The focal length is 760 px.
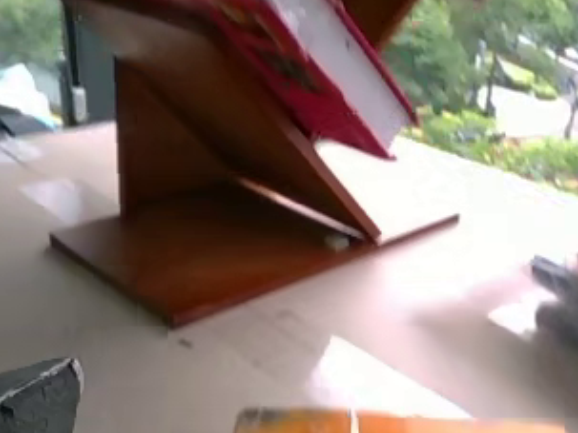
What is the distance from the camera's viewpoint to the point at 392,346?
16.76 inches

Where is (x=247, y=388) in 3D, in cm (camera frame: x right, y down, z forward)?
(-2.2, 8.8, 37.7)

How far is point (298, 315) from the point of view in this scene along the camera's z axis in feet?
1.48

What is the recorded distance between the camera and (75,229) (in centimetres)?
52.9

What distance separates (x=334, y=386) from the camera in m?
0.38

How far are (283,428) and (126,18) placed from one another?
25.5 cm

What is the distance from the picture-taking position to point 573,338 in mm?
424

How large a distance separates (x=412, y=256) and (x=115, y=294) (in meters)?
0.22

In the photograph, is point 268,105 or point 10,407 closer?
point 10,407

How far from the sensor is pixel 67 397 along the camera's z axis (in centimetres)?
9.4

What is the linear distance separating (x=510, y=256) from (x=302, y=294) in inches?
6.94

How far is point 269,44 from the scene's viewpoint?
1.204ft

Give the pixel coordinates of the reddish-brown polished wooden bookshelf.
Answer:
(235, 210)

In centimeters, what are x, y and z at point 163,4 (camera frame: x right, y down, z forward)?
(-6.6, -11.0, 40.6)

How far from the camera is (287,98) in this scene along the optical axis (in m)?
0.42

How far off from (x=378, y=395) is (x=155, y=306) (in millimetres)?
143

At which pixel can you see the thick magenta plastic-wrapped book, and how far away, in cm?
(235, 20), 36.3 cm

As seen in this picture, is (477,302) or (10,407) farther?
(477,302)
